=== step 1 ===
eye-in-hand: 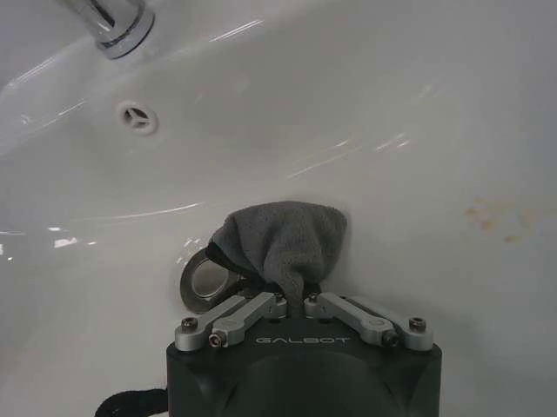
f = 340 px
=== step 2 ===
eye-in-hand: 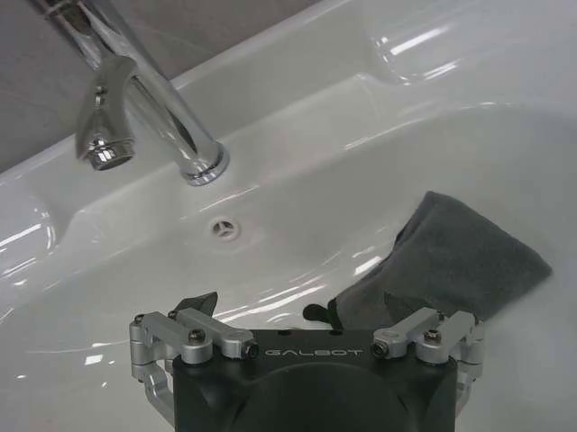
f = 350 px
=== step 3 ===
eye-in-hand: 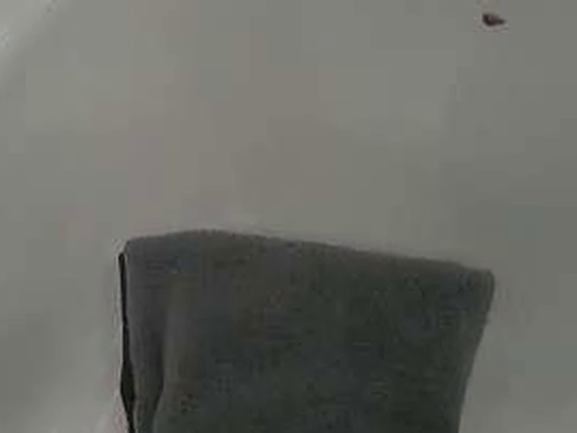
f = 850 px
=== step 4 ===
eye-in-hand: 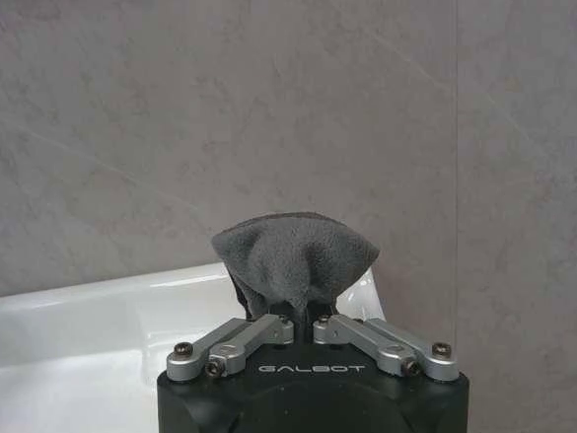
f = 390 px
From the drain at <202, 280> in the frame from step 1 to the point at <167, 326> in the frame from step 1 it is 5 cm.
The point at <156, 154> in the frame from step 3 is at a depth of 23 cm.
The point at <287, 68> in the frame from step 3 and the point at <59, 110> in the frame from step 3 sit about 7 cm from each other.
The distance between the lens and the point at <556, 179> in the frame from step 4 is 34 cm.
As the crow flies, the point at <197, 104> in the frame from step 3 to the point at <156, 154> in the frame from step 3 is 2 cm.
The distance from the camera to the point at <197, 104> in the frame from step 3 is 23 cm.
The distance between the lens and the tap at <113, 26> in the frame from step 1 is 24 cm.
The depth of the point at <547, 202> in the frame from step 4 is 35 cm.
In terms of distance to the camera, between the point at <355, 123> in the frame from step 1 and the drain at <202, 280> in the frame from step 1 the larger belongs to the drain at <202, 280> in the frame from step 1.
